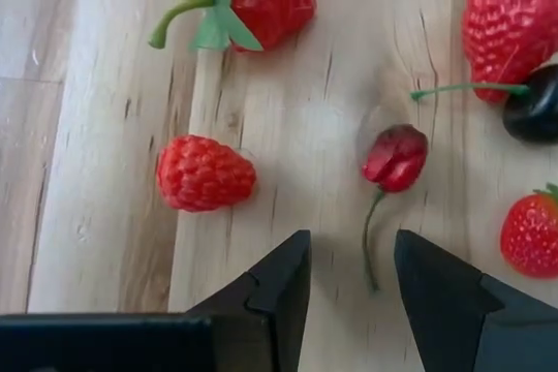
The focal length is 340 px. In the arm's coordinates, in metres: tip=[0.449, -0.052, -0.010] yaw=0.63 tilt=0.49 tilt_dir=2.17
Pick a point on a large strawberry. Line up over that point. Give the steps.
Large strawberry: pixel (515, 36)
Spot straight below the gripper: (359, 246)
Gap right in the picture ≈ 0.044 m
Gap up in the picture ≈ 0.061 m
Picture right, in the arm's axes = (cos(yaw), sin(yaw)) = (cos(0.63), sin(0.63)) = (0.808, 0.589)
Picture up, in the arm's axes = (-sin(yaw), cos(yaw)) = (-0.589, 0.808)
Move = gap right × picture right + gap up × picture up = 0.044 × (0.808, 0.589) + 0.061 × (-0.589, 0.808) = (0.000, 0.075) m
Goal = tip + move = (0.449, -0.052) + (0.000, 0.075) = (0.449, 0.023) m
Length of the move = √(0.000² + 0.075²) = 0.075 m
Lined up already (within 0.02 m)? 0.075 ≥ 0.02, so no
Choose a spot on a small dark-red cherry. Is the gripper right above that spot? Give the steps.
Small dark-red cherry: pixel (395, 157)
Spot straight below the gripper: (359, 246)
Gap right in the picture ≈ 0.011 m
Gap up in the picture ≈ 0.028 m
Picture right, in the arm's axes = (cos(yaw), sin(yaw)) = (cos(0.63), sin(0.63)) = (0.808, 0.589)
Picture up, in the arm's axes = (-sin(yaw), cos(yaw)) = (-0.589, 0.808)
Move = gap right × picture right + gap up × picture up = 0.011 × (0.808, 0.589) + 0.028 × (-0.589, 0.808) = (-0.008, 0.029) m
Goal = tip + move = (0.449, -0.052) + (-0.008, 0.029) = (0.441, -0.023) m
Length of the move = √((-0.008)² + 0.029²) = 0.030 m
Lined up (within 0.02 m)? 0.030 ≥ 0.02, so no
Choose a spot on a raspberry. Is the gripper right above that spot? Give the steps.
Raspberry: pixel (205, 174)
Spot straight below the gripper: (359, 246)
Gap right in the picture ≈ -0.045 m
Gap up in the picture ≈ 0.022 m
Picture right, in the arm's axes = (cos(yaw), sin(yaw)) = (cos(0.63), sin(0.63)) = (0.808, 0.589)
Picture up, in the arm's axes = (-sin(yaw), cos(yaw)) = (-0.589, 0.808)
Move = gap right × picture right + gap up × picture up = -0.045 × (0.808, 0.589) + 0.022 × (-0.589, 0.808) = (-0.049, -0.009) m
Goal = tip + move = (0.449, -0.052) + (-0.049, -0.009) = (0.400, -0.061) m
Length of the move = √((-0.049)² + (-0.009)²) = 0.050 m
Lined up (within 0.02 m)? 0.050 ≥ 0.02, so no
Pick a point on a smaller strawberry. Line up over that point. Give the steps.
Smaller strawberry: pixel (547, 233)
Spot straight below the gripper: (359, 246)
Gap right in the picture ≈ 0.055 m
Gap up in the picture ≈ 0.004 m
Picture right, in the arm's axes = (cos(yaw), sin(yaw)) = (cos(0.63), sin(0.63)) = (0.808, 0.589)
Picture up, in the arm's axes = (-sin(yaw), cos(yaw)) = (-0.589, 0.808)
Move = gap right × picture right + gap up × picture up = 0.055 × (0.808, 0.589) + 0.004 × (-0.589, 0.808) = (0.042, 0.036) m
Goal = tip + move = (0.449, -0.052) + (0.042, 0.036) = (0.491, -0.016) m
Length of the move = √(0.042² + 0.036²) = 0.055 m
Lined up already (within 0.02 m)? 0.055 ≥ 0.02, so no
